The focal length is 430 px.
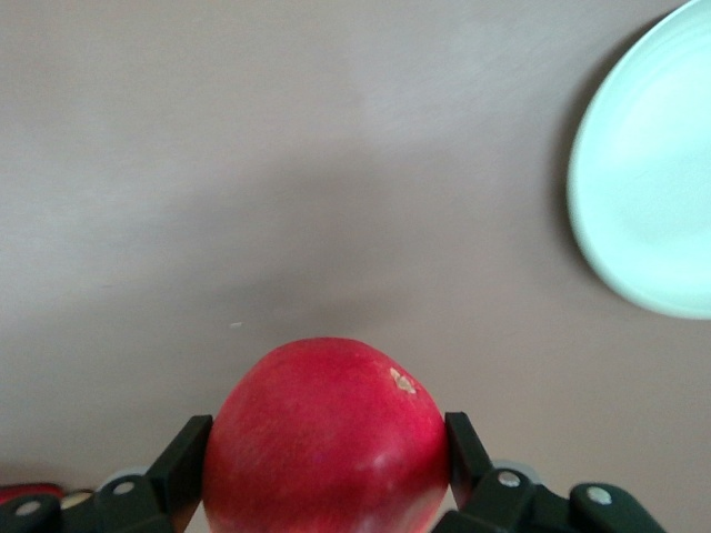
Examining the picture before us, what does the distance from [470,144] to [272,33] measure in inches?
6.48

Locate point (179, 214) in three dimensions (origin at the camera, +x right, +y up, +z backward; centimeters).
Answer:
(-14.7, 4.4, -35.3)

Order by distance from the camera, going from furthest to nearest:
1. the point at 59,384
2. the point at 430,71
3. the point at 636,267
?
the point at 59,384, the point at 636,267, the point at 430,71

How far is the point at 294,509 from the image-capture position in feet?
0.363

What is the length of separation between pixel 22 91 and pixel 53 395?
0.279 metres

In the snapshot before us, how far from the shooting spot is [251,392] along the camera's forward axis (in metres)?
0.132

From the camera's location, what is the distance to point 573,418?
384mm

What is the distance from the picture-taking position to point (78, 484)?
44.9 centimetres

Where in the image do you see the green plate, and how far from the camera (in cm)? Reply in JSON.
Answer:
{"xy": [657, 189], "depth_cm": 31.4}

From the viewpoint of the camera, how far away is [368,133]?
0.323 m

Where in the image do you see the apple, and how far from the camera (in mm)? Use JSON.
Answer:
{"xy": [326, 440], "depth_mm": 117}

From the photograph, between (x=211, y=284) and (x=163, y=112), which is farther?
(x=211, y=284)

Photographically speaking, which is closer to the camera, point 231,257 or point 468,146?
point 468,146

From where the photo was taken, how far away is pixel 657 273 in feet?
1.079

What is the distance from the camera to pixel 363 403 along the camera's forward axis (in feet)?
0.408

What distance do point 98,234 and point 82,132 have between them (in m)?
0.083

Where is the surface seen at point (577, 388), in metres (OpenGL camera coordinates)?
(0.192, -0.105, -0.375)

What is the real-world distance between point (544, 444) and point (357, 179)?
0.296m

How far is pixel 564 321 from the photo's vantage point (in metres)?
0.357
